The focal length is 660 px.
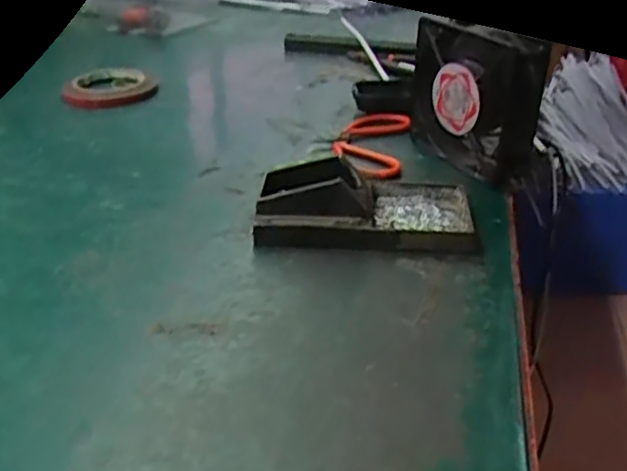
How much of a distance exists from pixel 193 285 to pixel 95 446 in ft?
0.453

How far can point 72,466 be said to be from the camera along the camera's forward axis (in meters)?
0.311

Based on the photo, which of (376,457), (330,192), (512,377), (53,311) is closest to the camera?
(376,457)

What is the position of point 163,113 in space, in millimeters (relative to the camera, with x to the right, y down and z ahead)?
(-166, -136, 730)

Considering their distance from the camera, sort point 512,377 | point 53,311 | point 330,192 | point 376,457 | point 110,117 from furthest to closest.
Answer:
point 110,117, point 330,192, point 53,311, point 512,377, point 376,457

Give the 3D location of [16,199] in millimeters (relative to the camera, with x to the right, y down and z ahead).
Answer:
(-247, -30, 547)

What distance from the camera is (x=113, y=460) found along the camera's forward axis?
0.315 meters

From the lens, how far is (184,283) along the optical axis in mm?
440

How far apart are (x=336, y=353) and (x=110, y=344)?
0.133 metres

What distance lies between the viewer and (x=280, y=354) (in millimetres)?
382

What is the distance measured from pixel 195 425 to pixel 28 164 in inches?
14.87

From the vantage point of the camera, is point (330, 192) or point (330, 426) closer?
point (330, 426)

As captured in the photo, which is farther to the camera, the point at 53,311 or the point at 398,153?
the point at 398,153

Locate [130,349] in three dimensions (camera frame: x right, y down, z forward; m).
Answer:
(-0.107, 0.067, 0.386)

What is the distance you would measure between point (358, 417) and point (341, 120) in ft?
1.366

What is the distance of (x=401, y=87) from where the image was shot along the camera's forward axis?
30.80 inches

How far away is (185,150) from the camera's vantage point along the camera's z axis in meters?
0.630

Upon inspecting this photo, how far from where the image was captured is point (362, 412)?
1.116 ft

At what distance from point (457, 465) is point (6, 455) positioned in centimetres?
21.6

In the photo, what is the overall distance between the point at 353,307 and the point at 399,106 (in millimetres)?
392

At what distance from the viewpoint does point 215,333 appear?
0.400m

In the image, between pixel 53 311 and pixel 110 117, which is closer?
pixel 53 311

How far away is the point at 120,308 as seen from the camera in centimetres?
41.6
